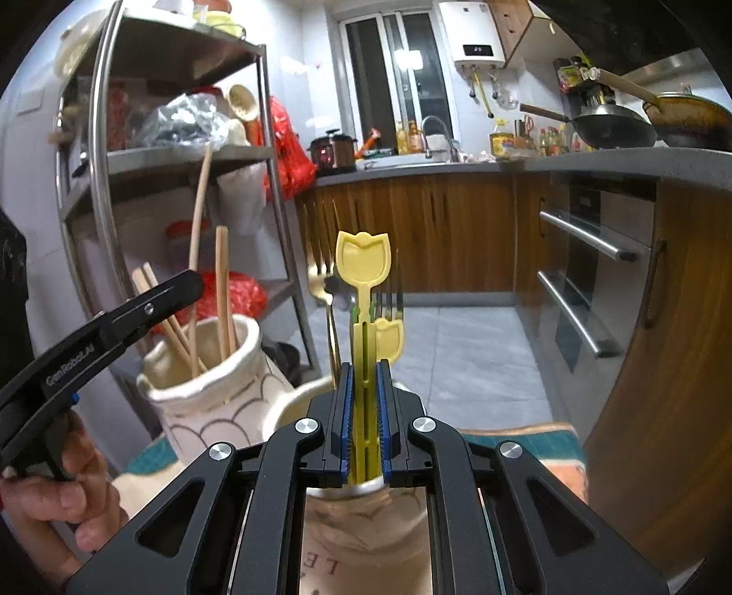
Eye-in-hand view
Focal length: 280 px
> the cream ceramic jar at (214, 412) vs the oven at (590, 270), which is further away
the oven
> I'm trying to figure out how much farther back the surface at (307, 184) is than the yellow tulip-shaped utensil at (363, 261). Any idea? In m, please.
1.212 m
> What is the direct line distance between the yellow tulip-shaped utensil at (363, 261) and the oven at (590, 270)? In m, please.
0.675 m
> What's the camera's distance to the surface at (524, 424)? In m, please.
0.750 m
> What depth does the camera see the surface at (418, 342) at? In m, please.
1.309 m
